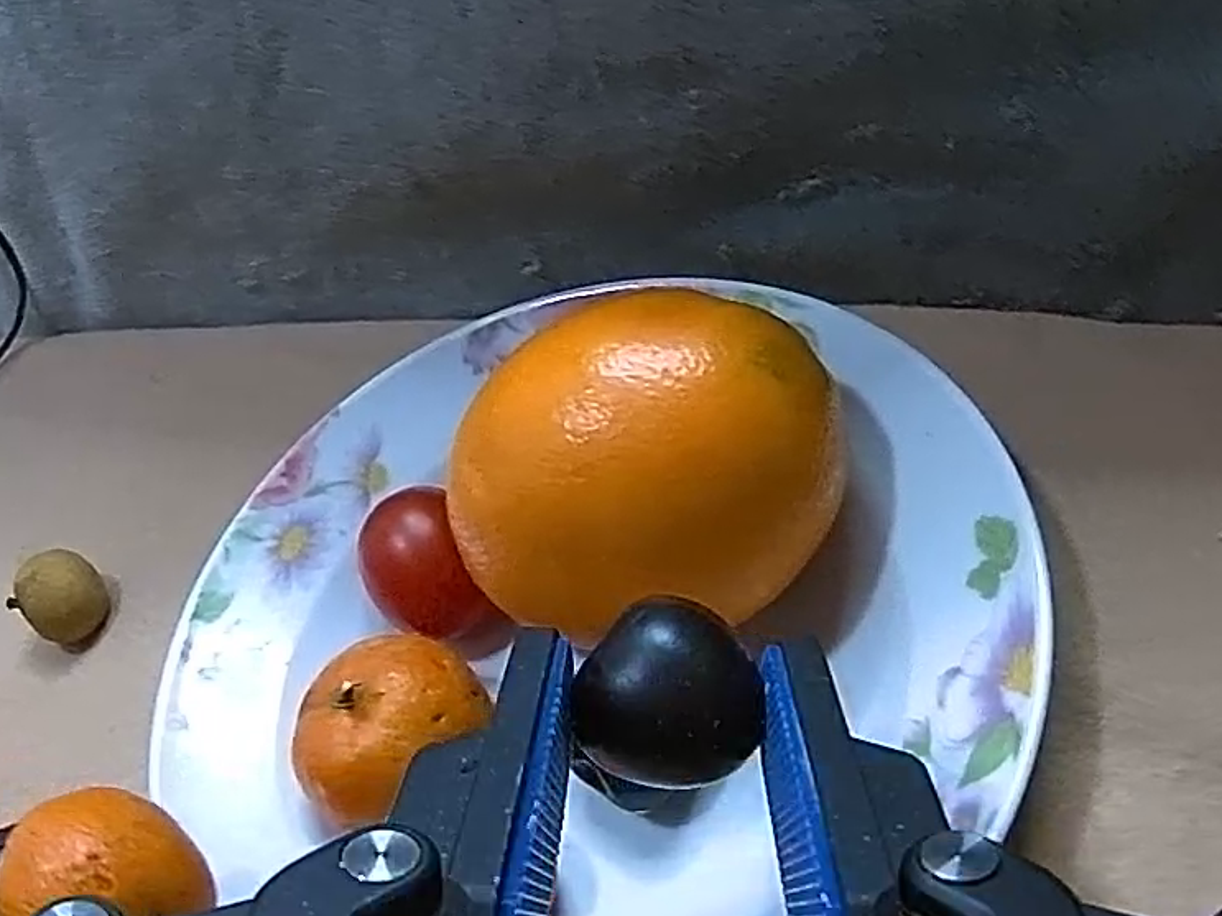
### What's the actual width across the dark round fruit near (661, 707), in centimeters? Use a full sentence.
Edge to edge, the dark round fruit near (661, 707) spans 2.3 cm.

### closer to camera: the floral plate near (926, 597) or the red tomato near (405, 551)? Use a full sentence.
Between the floral plate near (926, 597) and the red tomato near (405, 551), the one closer to the camera is the floral plate.

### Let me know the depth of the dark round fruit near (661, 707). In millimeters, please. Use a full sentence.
From the lens, the dark round fruit near (661, 707) is about 114 mm away.

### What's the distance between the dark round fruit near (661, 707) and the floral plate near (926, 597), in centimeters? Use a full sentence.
The distance of the dark round fruit near (661, 707) from the floral plate near (926, 597) is about 7.5 cm.

